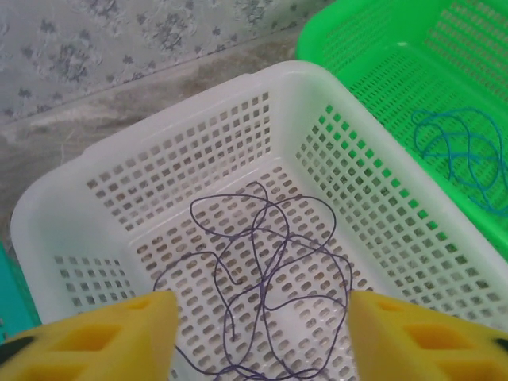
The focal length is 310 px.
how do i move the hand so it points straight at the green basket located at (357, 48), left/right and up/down 4.6 in right and 2.6 in up, roughly.
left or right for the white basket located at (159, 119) Left, no doubt.
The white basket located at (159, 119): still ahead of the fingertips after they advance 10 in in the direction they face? Nope
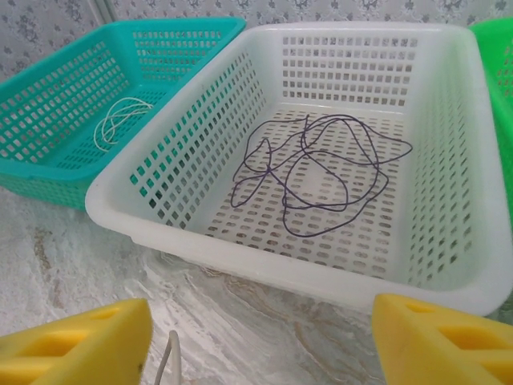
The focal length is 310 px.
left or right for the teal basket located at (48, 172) Left, no doubt.
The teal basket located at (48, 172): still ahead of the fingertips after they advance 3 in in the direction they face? Yep
